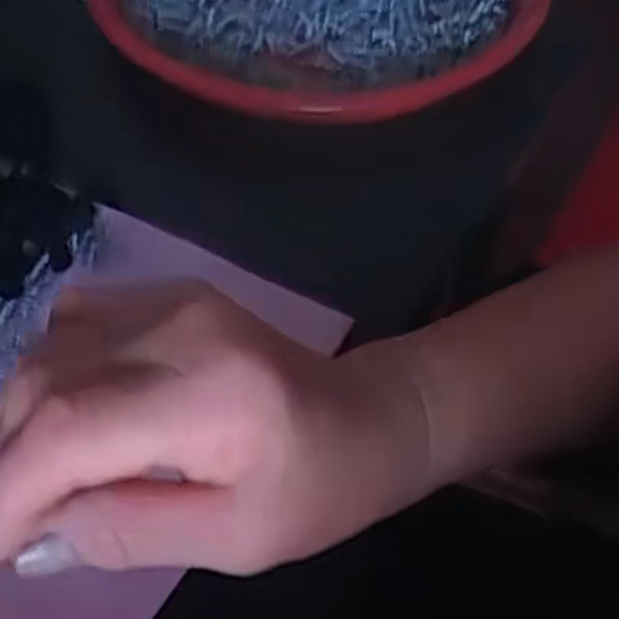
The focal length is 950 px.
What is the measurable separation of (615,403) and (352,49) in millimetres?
239

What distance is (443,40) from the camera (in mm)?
483

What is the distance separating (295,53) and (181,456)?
302mm

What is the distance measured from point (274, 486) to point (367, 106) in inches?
9.31

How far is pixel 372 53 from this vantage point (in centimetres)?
47.8

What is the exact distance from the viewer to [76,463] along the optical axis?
0.768 feet

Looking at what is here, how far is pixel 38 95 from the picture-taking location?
45.8 cm

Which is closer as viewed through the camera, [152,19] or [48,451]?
[48,451]

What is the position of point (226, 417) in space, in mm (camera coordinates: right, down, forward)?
(-21, 27, 237)

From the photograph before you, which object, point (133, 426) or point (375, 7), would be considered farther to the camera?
point (375, 7)

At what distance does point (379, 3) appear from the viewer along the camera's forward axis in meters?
0.502

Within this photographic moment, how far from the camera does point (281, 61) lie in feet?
1.597

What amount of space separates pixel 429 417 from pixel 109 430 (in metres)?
0.103

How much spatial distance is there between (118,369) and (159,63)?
9.38 inches

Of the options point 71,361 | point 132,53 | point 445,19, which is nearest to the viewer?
point 71,361

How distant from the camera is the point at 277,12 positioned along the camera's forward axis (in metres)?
0.498

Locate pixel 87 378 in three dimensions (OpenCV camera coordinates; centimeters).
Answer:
(-5.8, 1.8, 25.0)

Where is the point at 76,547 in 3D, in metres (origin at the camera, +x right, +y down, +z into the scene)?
(-0.064, 0.065, 0.259)

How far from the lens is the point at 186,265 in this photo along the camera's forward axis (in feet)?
1.317

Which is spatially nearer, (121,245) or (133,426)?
(133,426)

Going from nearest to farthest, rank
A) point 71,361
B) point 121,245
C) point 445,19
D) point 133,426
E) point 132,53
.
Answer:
point 133,426
point 71,361
point 121,245
point 132,53
point 445,19

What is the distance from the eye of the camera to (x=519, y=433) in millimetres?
314
